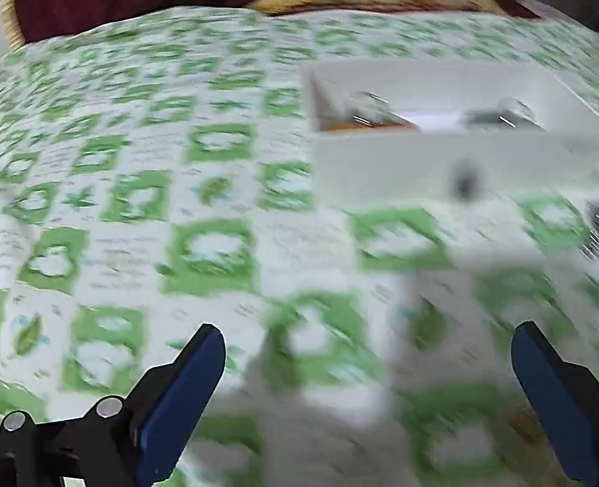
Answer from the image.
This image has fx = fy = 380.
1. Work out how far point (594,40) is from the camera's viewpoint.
approximately 0.401 m
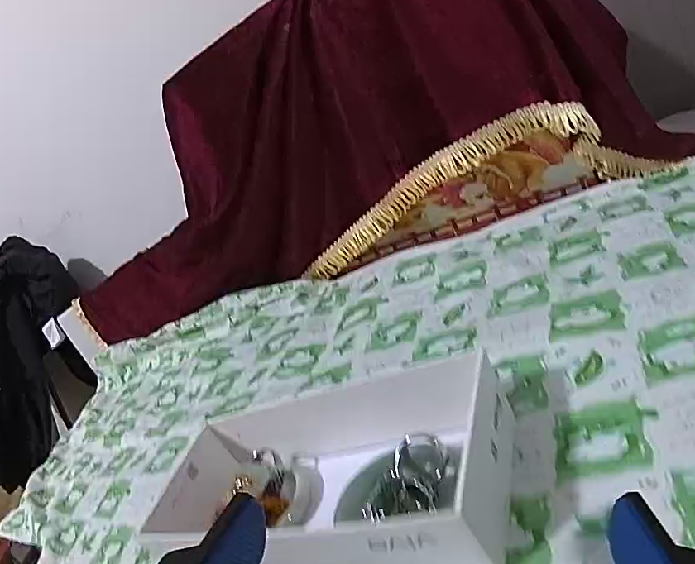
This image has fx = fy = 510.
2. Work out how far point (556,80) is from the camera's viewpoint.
approximately 0.370 m
